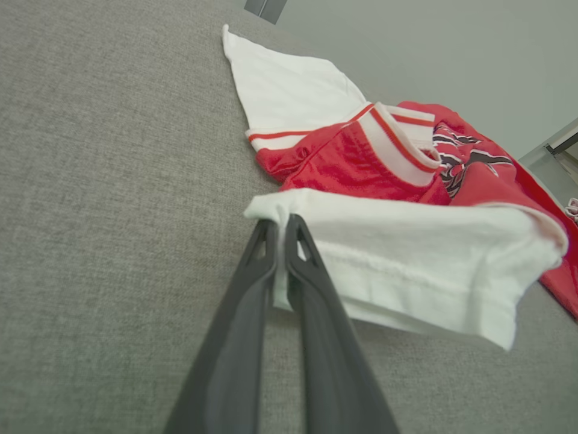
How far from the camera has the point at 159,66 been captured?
0.555ft

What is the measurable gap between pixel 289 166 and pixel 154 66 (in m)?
0.103

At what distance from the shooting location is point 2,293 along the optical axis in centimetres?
8.4

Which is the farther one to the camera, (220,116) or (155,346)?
(220,116)

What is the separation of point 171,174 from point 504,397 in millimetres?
225

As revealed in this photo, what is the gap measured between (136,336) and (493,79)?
3.286 ft

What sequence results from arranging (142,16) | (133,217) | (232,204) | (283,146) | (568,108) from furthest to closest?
(568,108)
(142,16)
(283,146)
(232,204)
(133,217)

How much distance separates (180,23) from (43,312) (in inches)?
8.44

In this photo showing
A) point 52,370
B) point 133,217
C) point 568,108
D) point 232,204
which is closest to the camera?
point 52,370

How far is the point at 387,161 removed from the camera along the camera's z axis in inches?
6.29

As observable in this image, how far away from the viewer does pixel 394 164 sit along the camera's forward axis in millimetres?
161

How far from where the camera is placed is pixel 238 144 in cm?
16.7

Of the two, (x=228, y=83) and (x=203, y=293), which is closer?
(x=203, y=293)

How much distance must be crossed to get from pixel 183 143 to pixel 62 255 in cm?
7.6

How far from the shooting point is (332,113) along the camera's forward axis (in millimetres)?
229

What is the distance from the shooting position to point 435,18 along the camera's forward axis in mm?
650

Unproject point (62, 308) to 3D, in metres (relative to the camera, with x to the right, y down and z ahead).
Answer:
(-0.073, 0.030, 0.091)

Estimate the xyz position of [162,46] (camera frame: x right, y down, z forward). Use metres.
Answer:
(-0.082, -0.111, 0.182)

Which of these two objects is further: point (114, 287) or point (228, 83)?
point (228, 83)

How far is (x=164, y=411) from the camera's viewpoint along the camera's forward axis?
9.4cm

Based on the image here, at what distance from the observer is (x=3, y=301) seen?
0.274ft

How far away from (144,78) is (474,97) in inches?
36.85

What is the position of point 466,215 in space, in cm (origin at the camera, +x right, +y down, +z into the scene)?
(7.1, -0.1, 12.2)
